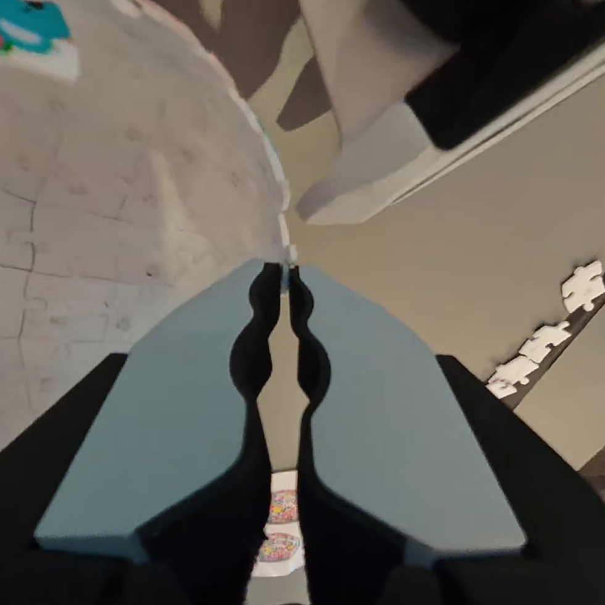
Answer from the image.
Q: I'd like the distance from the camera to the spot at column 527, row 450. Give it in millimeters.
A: 77 millimeters.
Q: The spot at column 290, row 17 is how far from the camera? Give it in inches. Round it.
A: Roughly 7 inches.
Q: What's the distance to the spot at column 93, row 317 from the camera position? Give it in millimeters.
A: Looks like 150 millimeters.
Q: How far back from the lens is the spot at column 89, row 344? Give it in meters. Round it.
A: Somewhere near 0.15 meters.
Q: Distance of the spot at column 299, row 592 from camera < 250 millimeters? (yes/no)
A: no
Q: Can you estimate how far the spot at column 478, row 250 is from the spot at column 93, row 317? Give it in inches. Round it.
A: Approximately 8 inches.
